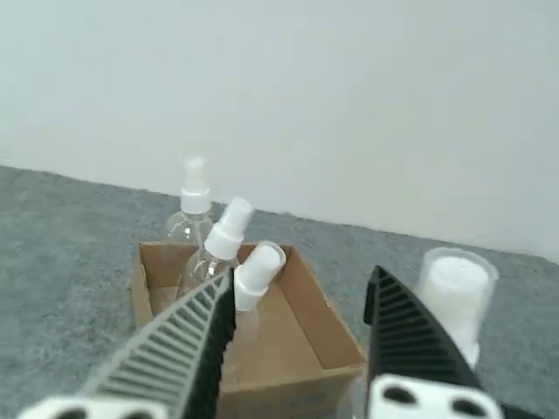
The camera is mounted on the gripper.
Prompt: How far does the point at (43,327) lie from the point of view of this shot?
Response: 292 mm

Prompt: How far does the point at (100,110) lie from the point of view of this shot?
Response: 443 mm

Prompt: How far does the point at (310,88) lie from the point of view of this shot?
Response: 474 mm

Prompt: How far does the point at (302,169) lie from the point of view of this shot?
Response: 535 mm

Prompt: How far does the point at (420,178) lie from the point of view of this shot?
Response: 581 mm

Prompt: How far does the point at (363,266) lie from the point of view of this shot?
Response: 511 mm

